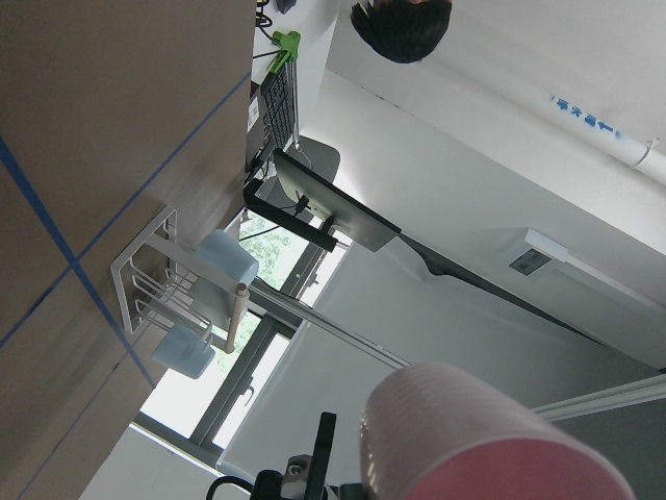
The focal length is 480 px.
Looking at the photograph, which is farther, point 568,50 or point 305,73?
point 568,50

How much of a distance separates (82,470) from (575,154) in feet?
7.92

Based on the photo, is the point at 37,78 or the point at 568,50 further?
the point at 568,50

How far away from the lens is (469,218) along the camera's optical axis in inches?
106.58

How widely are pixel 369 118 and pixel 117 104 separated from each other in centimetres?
207.8

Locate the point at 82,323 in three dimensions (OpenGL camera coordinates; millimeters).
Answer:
(-347, -98, -669)

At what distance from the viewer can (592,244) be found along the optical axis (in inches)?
95.50

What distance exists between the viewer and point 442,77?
7.999ft

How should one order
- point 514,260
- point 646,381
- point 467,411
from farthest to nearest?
point 514,260 > point 646,381 > point 467,411

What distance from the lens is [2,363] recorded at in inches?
20.97

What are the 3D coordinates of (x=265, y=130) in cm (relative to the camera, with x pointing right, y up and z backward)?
(-16.2, 29.3, -116.1)

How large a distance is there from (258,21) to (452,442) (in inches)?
29.39

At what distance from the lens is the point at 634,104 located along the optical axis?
248.8cm

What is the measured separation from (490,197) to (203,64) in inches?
83.75

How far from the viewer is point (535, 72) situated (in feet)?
8.38

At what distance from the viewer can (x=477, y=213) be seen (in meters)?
2.64

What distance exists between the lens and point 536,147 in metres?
2.38

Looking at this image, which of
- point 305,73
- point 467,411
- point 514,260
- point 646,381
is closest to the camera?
point 467,411

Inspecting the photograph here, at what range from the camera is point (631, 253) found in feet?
7.74

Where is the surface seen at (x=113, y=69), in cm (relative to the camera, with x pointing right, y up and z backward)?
(-20.6, 17.2, -45.3)

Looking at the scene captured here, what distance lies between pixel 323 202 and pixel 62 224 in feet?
2.27

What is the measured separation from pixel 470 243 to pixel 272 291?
178.4 centimetres

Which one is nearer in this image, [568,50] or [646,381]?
[646,381]
